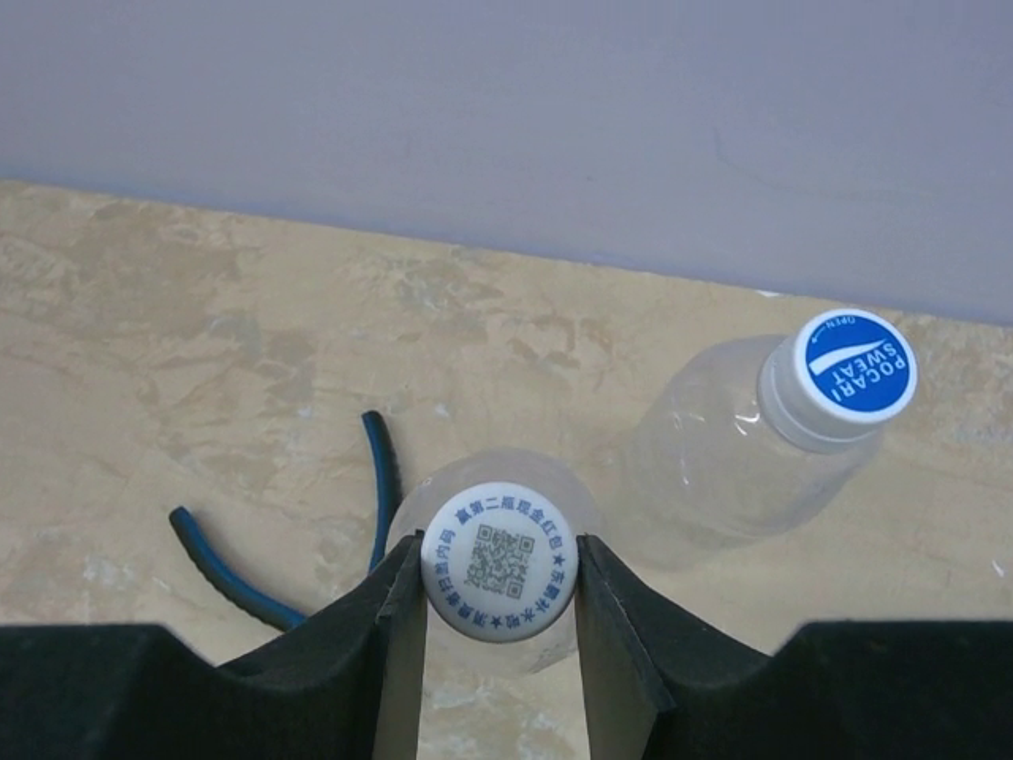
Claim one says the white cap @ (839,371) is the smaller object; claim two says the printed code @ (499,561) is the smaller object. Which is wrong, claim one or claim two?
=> Claim one
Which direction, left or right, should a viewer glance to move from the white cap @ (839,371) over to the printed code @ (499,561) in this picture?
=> Left
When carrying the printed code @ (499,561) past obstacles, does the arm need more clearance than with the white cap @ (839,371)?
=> No
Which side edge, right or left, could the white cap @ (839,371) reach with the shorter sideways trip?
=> Right
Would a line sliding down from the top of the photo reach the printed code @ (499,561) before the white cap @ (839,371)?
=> No
